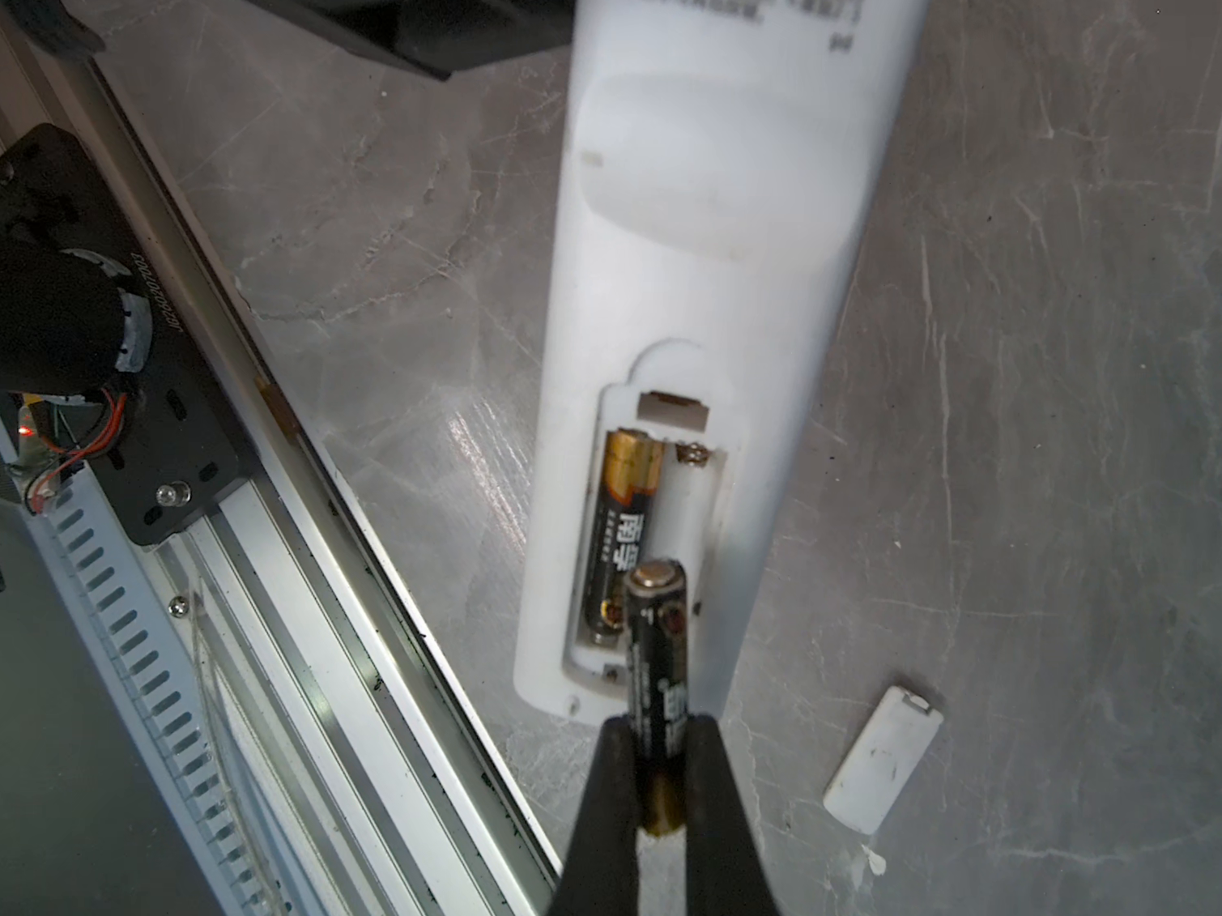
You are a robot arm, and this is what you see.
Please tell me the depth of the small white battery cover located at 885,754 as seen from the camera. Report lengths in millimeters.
Looks like 228 mm.

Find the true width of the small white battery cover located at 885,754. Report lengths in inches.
I'd put it at 1.0 in.

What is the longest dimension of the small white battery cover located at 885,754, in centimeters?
6.1 cm.

